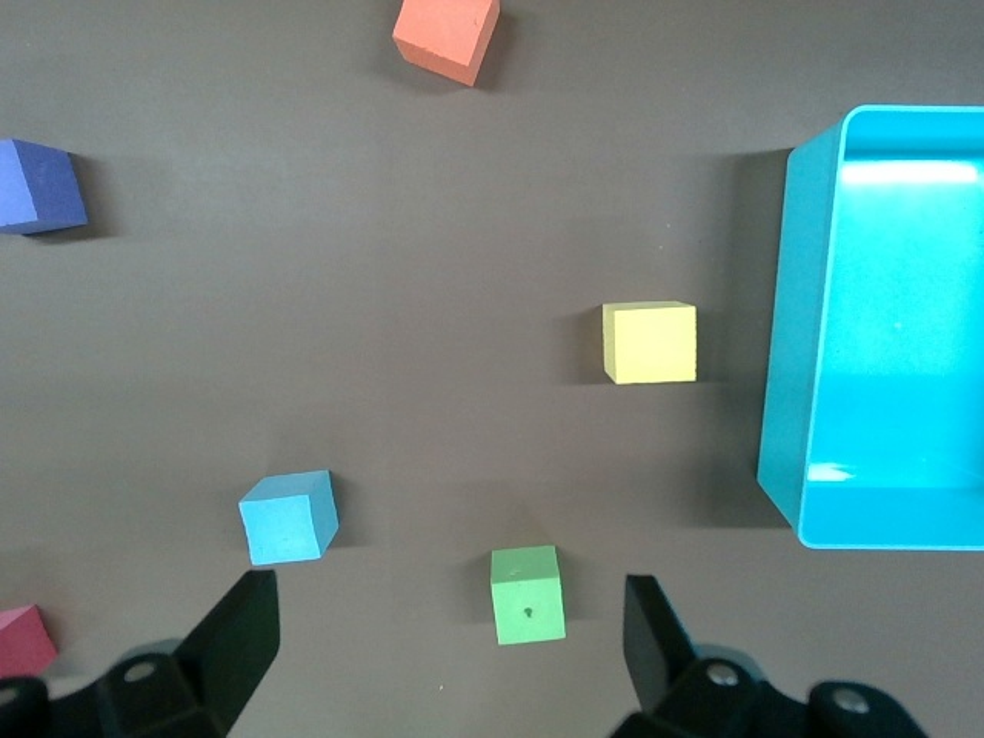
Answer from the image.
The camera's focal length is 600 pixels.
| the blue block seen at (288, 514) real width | 3.2 inches |
